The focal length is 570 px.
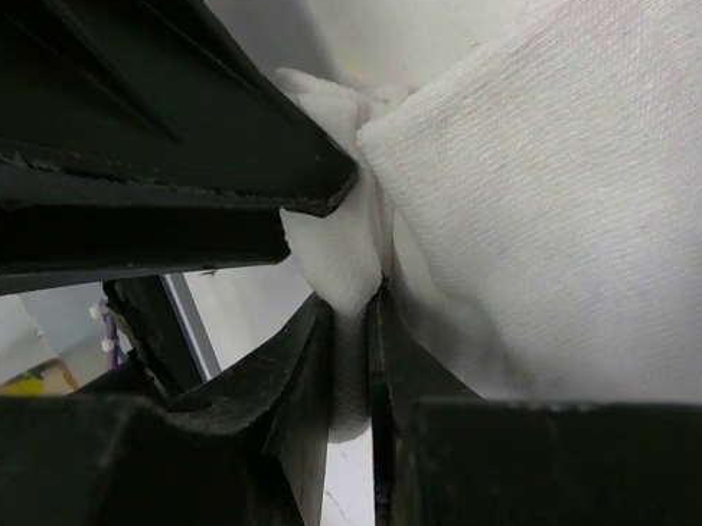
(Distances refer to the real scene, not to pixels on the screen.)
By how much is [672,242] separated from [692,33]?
0.112 ft

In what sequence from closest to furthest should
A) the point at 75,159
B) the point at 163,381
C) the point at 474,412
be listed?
the point at 474,412
the point at 75,159
the point at 163,381

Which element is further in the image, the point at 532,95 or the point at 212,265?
the point at 212,265

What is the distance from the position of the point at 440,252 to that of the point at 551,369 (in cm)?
3.6

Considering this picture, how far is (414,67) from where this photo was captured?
115 mm

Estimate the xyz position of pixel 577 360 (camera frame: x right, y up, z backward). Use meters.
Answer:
(0.048, -0.021, -0.119)

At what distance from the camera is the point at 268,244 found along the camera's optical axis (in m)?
0.15

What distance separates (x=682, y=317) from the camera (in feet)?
0.32

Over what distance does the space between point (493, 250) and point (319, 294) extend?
0.04 m

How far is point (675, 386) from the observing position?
105 mm

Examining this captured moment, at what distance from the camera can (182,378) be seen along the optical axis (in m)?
0.32

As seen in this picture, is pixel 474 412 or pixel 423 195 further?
pixel 423 195

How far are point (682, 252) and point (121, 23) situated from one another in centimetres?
10.7

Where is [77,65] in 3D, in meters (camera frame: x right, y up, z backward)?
(-0.047, 0.034, -0.096)

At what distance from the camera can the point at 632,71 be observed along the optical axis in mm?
83

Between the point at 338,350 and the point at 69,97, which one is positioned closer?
the point at 69,97

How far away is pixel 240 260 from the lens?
0.14m

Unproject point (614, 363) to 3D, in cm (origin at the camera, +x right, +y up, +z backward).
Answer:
(5.3, -2.0, -11.3)

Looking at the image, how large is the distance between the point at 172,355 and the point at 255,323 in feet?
0.34

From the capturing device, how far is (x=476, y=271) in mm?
124

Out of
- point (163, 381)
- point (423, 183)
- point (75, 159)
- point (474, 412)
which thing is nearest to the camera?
point (474, 412)

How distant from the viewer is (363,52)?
123 millimetres
